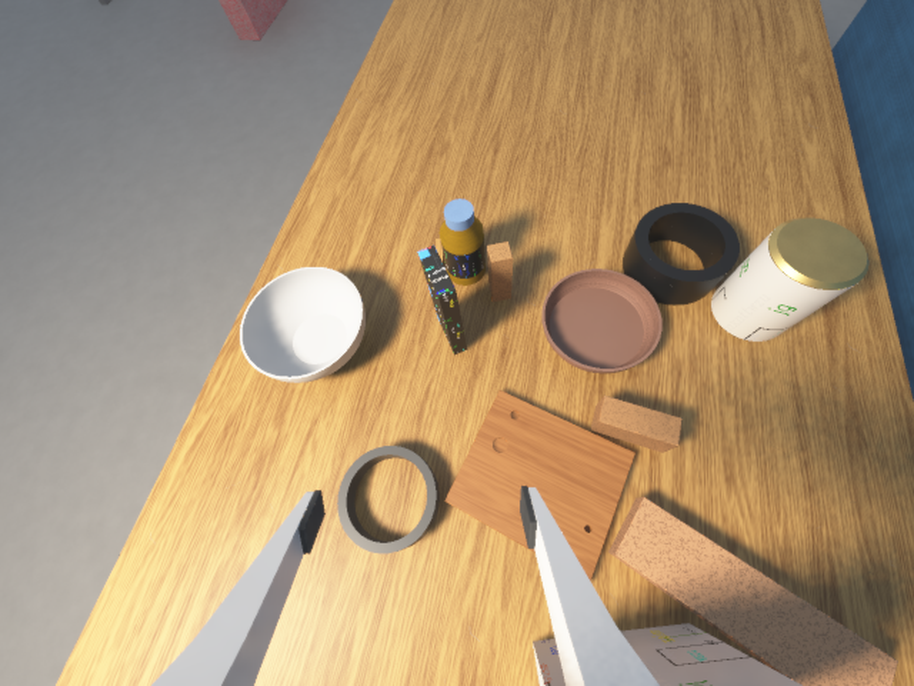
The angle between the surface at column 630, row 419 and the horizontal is 0°.
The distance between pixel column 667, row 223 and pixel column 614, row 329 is 0.14 m.
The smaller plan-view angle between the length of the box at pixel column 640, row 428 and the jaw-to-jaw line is 21°.
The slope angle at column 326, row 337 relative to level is 0°.
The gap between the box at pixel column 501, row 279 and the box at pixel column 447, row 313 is 0.05 m.
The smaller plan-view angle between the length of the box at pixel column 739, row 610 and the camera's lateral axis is 36°.
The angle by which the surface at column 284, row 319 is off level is 39°.
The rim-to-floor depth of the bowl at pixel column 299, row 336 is 0.05 m.
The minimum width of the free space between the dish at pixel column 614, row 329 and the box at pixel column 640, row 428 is 0.03 m.
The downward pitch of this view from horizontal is 65°.
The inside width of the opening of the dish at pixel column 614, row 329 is 0.12 m.
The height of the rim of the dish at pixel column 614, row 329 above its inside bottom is 0.02 m.
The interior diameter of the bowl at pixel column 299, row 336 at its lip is 0.13 m.
